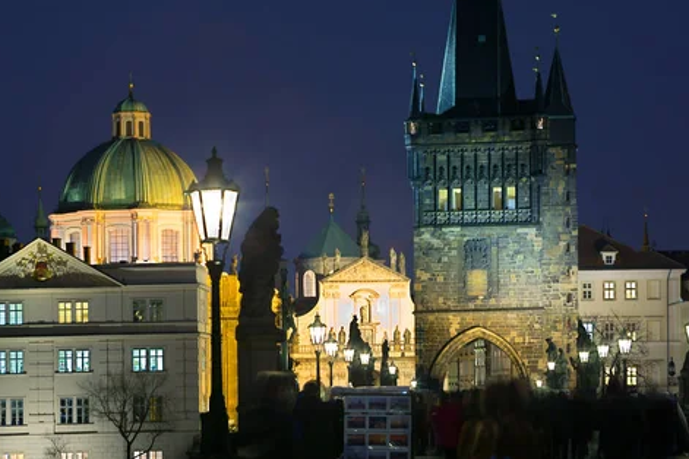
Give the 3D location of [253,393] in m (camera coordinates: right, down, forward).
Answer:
(-1.32, 2.40, 26.10)

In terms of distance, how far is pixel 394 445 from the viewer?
71.8 ft

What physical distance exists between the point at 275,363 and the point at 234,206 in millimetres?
7445

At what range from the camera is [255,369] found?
26691 mm

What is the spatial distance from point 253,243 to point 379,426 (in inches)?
238

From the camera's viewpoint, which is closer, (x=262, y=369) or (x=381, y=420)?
(x=381, y=420)

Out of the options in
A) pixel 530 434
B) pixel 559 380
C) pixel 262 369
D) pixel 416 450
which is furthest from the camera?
pixel 559 380

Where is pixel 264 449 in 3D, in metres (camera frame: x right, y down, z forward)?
(-0.93, 2.54, 20.67)

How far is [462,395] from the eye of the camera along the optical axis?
2810cm

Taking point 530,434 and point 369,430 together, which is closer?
point 530,434

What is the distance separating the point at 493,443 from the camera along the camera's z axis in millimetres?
13762

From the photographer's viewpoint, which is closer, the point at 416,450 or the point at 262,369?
the point at 262,369

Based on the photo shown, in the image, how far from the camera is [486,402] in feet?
46.4

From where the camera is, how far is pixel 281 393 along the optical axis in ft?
76.6

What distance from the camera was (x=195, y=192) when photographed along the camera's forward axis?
1973cm

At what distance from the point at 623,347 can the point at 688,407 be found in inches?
203

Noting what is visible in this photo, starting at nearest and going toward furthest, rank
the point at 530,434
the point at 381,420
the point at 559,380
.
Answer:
the point at 530,434 → the point at 381,420 → the point at 559,380

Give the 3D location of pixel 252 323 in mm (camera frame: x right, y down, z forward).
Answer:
(-1385, 1418, 26854)

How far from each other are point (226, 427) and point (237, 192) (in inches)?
107

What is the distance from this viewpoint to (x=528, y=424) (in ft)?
45.8

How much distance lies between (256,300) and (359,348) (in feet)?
69.3

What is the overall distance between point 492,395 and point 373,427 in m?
7.92

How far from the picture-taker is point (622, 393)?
23.9 meters
